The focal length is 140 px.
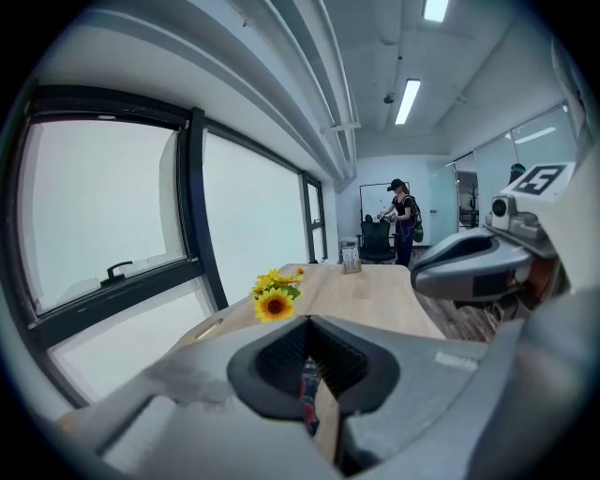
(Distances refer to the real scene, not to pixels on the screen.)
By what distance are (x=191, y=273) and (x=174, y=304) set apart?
182 millimetres

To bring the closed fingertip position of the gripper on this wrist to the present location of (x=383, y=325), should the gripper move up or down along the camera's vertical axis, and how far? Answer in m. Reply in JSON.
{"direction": "down", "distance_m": 0.191}

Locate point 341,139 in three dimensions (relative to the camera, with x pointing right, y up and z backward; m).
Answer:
(0.550, 1.418, -1.660)

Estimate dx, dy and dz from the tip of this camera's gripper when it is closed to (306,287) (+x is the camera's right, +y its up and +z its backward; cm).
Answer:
(1.3, -16.2, -54.3)

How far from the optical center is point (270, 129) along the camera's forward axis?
86.8 centimetres

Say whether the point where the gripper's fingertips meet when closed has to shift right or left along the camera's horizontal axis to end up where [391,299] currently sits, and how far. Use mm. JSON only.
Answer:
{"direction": "right", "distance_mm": 325}

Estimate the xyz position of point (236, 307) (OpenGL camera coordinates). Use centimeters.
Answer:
(-26.7, -27.2, -52.2)

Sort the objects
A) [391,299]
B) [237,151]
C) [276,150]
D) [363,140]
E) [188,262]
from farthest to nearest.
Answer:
[363,140], [276,150], [237,151], [188,262], [391,299]

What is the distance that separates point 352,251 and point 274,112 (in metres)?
1.080

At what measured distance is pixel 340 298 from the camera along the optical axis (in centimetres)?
52.5

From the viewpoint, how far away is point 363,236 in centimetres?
221.9

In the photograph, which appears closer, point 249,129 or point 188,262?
point 188,262

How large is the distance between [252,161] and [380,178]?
287.5 centimetres

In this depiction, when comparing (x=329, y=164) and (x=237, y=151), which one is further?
(x=329, y=164)

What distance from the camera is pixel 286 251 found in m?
1.606

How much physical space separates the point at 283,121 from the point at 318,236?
2.003 meters

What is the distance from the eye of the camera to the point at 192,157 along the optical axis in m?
0.546

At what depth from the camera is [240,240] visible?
3.275ft

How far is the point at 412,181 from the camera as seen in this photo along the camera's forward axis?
8.278ft

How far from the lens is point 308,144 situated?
4.580ft

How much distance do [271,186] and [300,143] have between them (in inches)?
19.59

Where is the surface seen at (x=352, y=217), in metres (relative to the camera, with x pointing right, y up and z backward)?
(1.191, 0.592, -3.216)

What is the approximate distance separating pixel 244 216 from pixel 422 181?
3589mm

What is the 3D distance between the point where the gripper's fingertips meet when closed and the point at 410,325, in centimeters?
41.0

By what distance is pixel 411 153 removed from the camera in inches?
93.85

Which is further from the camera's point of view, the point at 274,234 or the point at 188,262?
the point at 274,234

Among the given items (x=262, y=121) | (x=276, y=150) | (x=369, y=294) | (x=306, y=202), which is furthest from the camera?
(x=306, y=202)
